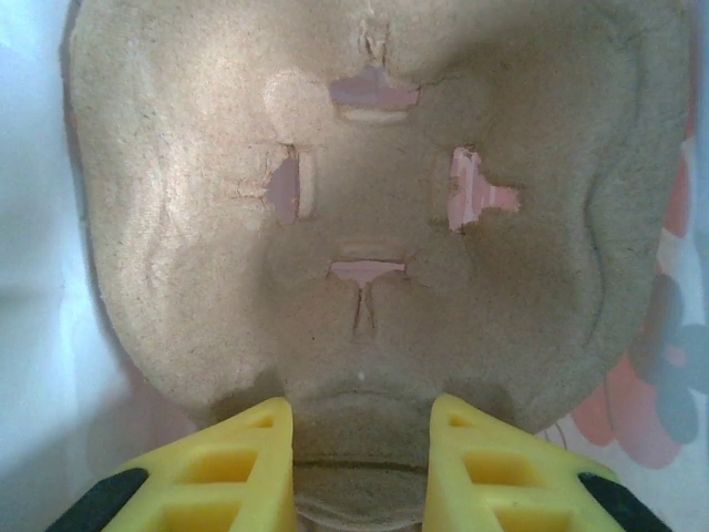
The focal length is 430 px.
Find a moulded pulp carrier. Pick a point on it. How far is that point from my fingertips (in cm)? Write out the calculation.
Where the fingertips would meet: at (360, 423), depth ≈ 9.3 cm
Moulded pulp carrier: at (366, 166), depth ≈ 10.9 cm
Forward = object depth - fingertip depth = 10.9 - 9.3 = 1.6 cm
Right of the fingertips ≈ 0.2 cm
Down from the fingertips ≈ -5.9 cm
Distance = sqrt(forward^2 + right^2 + down^2) = sqrt(1.6^2 + 0.2^2 + (-5.9)^2) = 6.1 cm
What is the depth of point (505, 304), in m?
0.096
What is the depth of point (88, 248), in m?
0.082
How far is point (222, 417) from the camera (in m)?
0.090
